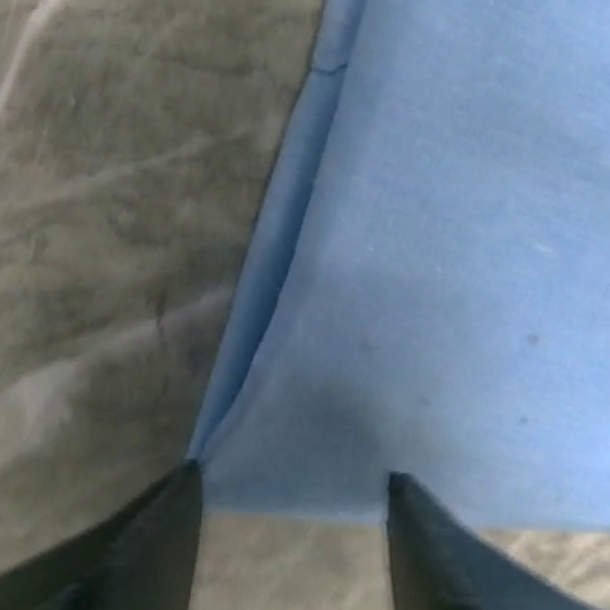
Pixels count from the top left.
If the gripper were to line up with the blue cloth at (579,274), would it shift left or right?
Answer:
right
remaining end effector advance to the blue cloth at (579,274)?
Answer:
4.9 centimeters
